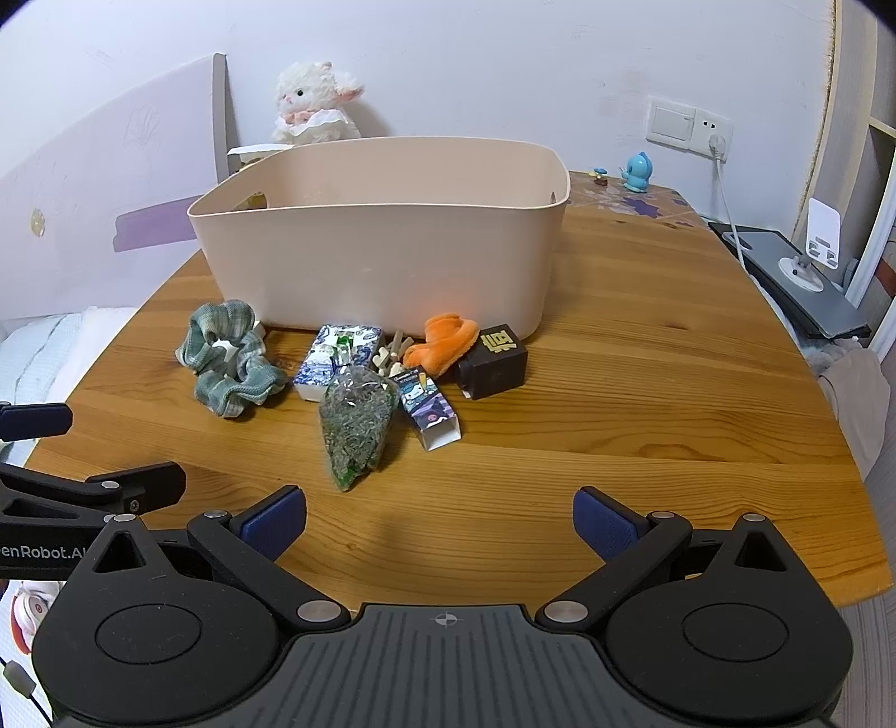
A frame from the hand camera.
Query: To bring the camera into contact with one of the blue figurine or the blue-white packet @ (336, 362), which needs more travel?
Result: the blue figurine
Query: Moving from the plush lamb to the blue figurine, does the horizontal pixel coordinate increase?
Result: yes
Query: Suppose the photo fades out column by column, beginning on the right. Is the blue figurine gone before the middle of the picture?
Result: yes
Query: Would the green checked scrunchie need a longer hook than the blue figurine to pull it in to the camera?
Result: no
